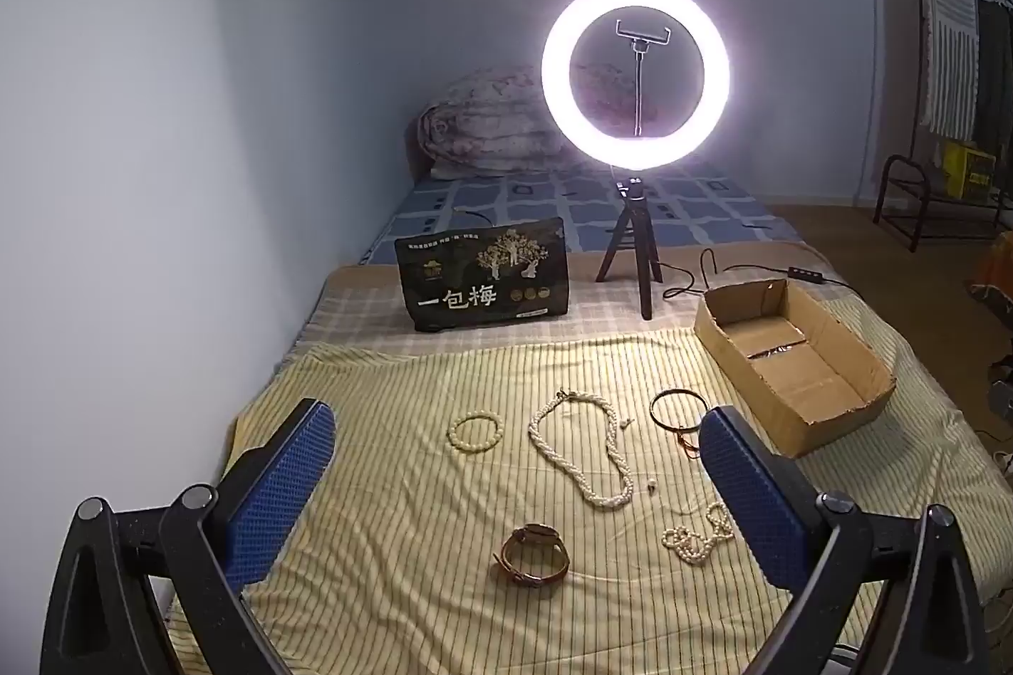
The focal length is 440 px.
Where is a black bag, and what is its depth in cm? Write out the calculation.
Pixel: (476, 276)
Edges: (402, 286), (566, 265)
Size in the image = sqrt((566 - 402)^2 + (286 - 265)^2) = 165 px
Real size: about 23.5 cm
Depth = focal length * real size / size in the image = 440 * 23.5 / 165 = 62.7 cm
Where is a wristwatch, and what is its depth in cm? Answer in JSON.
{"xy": [532, 533], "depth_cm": 33.9}
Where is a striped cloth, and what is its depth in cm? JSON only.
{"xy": [382, 597], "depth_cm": 29.5}
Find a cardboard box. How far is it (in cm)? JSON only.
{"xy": [809, 379], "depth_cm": 46.1}
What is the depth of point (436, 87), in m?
1.592
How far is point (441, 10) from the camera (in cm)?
146.5
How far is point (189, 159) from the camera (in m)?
0.398
